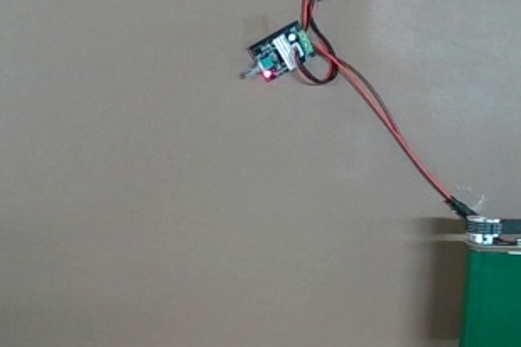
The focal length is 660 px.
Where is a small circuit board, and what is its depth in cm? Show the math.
Location: (284, 49)
Opposite edges: (243, 73), (307, 38)
Size in the image = √((307 - 243)² + (73 - 38)²) = 73 px
Actual size ≈ 6.3 cm
Distance = focal length · actual size / size in the image = 660 · 6.3 / 73 = 57.0 cm
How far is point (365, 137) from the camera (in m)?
0.596
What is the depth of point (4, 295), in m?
0.595
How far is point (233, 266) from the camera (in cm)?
60.5
